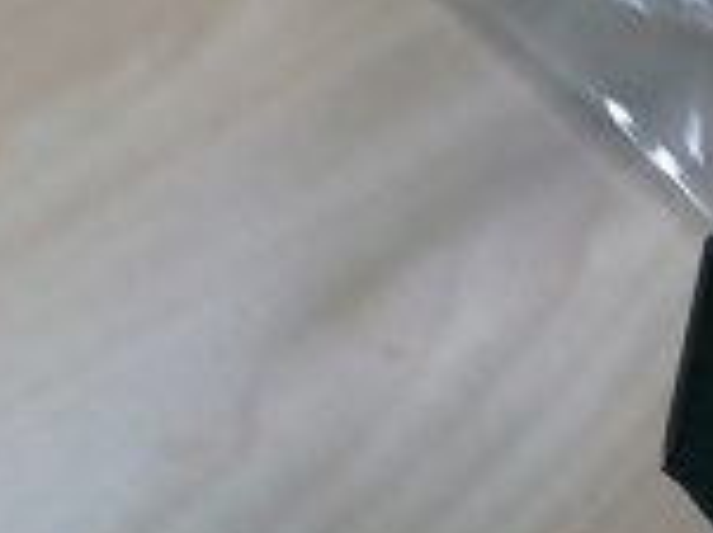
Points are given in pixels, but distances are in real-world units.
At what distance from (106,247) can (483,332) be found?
8.7 cm

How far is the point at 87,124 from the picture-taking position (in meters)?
0.252

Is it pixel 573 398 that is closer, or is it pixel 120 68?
pixel 573 398

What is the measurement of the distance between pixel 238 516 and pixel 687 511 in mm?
84

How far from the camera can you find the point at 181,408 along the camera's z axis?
20.9cm

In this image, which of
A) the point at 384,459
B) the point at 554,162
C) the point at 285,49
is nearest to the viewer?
the point at 384,459

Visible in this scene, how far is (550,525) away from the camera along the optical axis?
0.196 meters

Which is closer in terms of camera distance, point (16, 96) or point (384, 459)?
point (384, 459)

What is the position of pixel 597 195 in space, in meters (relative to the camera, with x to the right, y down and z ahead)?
(0.052, -0.015, 0.239)

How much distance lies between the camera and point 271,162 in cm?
24.5

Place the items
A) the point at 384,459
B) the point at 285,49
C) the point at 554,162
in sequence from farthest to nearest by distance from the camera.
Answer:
1. the point at 285,49
2. the point at 554,162
3. the point at 384,459

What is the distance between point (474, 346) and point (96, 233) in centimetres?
8.9

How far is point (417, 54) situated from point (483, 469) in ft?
0.364

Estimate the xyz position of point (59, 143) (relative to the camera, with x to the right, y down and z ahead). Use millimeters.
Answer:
(-74, -30, 249)

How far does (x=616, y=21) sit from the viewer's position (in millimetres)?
267

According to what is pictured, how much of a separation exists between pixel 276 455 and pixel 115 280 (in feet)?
0.186

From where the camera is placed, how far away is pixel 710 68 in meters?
0.258

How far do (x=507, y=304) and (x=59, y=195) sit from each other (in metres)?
0.107

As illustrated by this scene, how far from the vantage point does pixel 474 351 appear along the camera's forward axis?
21.6 centimetres

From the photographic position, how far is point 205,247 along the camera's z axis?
0.759 feet

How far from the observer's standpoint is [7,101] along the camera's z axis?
257 millimetres

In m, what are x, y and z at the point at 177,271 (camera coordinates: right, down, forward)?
(-0.041, 0.001, 0.228)

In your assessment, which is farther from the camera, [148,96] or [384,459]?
[148,96]
